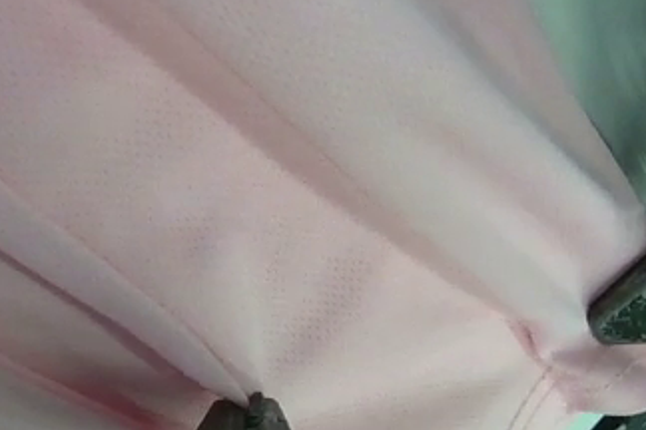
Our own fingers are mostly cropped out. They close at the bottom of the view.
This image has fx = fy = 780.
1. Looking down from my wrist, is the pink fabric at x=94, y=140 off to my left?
yes
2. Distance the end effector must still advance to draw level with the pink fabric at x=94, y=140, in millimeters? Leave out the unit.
13
